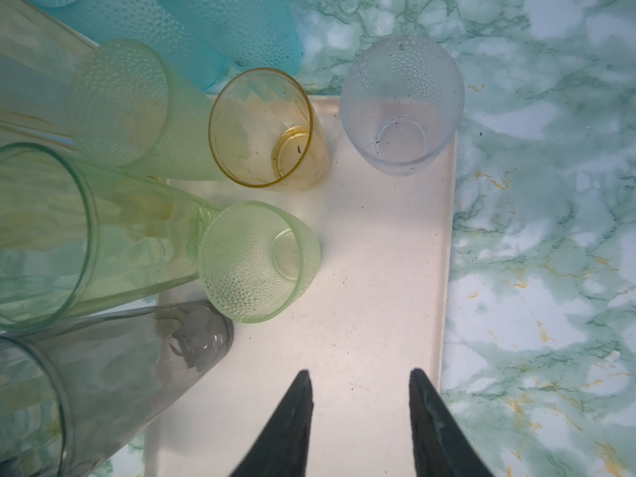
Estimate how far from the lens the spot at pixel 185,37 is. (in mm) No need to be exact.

about 229 millimeters

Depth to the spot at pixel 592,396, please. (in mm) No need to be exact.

about 182 millimeters

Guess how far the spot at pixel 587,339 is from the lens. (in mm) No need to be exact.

about 184 millimeters

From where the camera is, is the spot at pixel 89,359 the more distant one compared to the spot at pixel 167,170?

nope

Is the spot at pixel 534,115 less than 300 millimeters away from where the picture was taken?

yep

